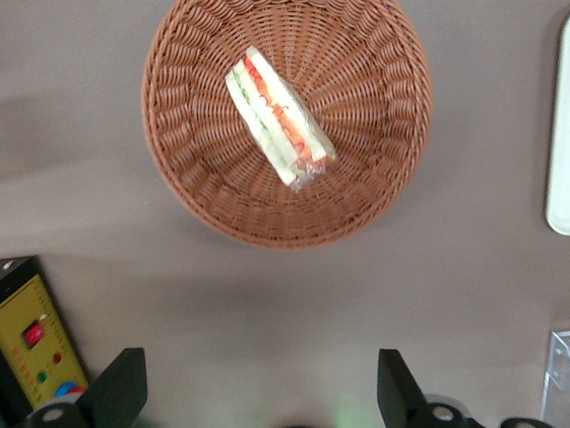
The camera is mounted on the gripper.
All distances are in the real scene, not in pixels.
How far do you reckon the point at (500, 386) is from the point at (88, 302)? No need to be exact. Don't use digits. -> Sixty-three centimetres
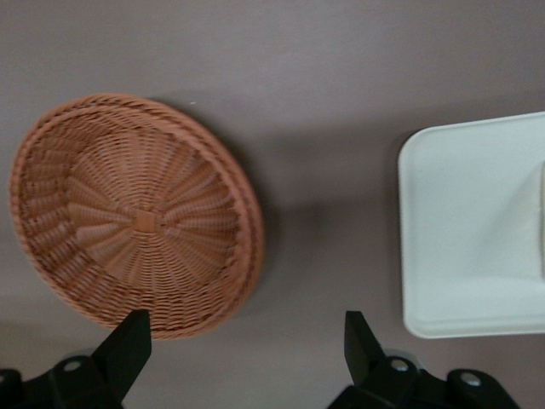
How far do you reckon the point at (111, 158) is from the point at (54, 81)? No need to be exact. Don't use digits. -> Ten centimetres
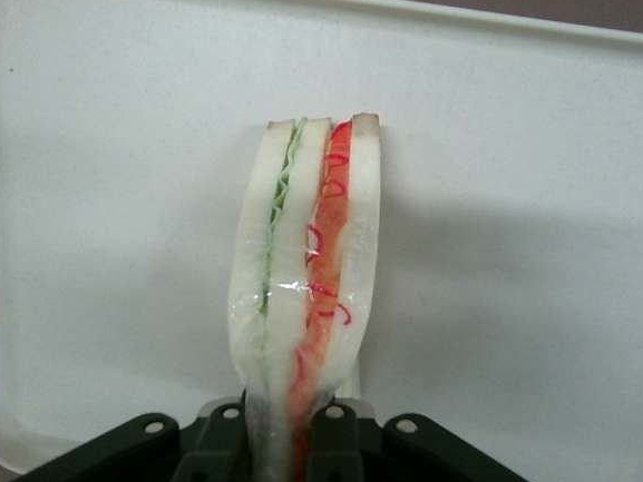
How far do you reckon the point at (321, 171) is from the point at (28, 392)? No need to be exact. Don't use digits. -> Twenty-two centimetres
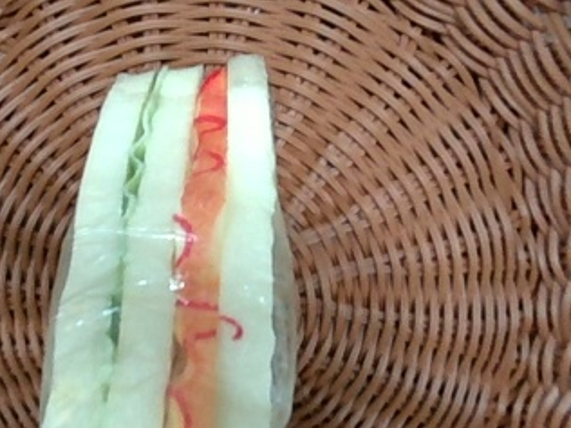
How far do you reckon the point at (103, 288) is from the point at (441, 100)? No need to be exact. Don't use digits. -> Thirteen centimetres
